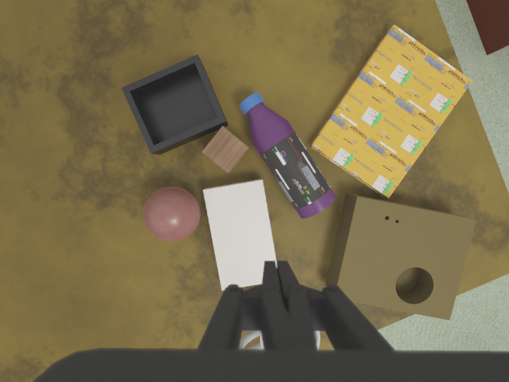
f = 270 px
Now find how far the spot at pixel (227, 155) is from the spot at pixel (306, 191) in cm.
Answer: About 11 centimeters
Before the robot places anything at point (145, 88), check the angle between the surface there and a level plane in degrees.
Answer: About 89 degrees
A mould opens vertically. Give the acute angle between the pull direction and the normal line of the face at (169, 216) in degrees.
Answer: About 11 degrees
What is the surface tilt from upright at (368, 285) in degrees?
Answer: About 90 degrees
